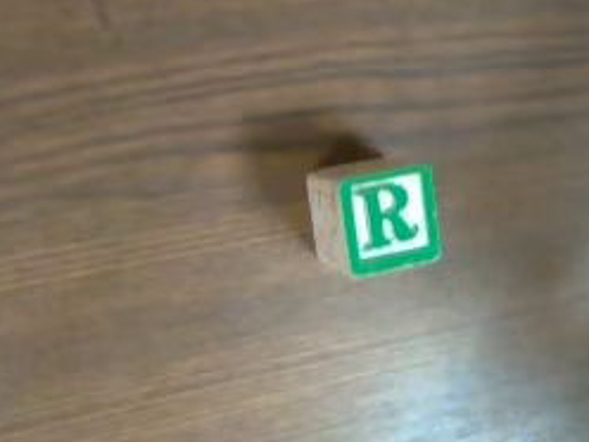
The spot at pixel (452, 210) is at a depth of 27 centimeters.
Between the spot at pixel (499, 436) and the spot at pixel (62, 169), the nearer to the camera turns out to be the spot at pixel (62, 169).
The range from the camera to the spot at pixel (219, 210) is 25 centimeters.
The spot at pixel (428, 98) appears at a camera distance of 26 centimeters.
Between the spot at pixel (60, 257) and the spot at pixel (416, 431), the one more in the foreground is the spot at pixel (60, 257).
